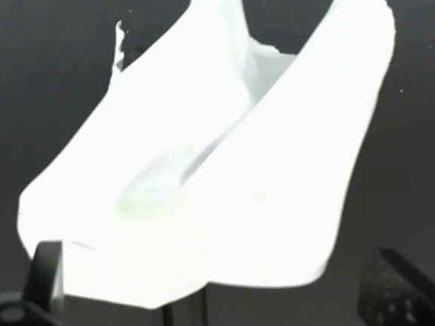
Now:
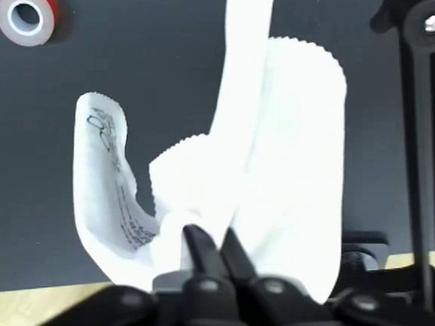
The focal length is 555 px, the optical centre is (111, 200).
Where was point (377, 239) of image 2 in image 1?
out of view
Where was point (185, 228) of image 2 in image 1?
moved
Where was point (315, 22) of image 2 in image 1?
hidden
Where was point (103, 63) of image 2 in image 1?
out of view
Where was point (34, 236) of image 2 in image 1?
out of view
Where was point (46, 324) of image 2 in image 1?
on the gripper
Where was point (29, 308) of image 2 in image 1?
out of view
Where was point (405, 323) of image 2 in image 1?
on the gripper
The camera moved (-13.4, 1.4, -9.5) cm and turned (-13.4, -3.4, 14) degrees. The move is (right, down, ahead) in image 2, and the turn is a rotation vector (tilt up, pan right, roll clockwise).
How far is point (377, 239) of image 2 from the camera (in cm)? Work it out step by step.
In image 1: out of view, so can't triangulate
Depth ≈ 63.0 cm
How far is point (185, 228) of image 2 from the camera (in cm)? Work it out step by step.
In image 1: it moved, so can't triangulate
Depth ≈ 16.7 cm
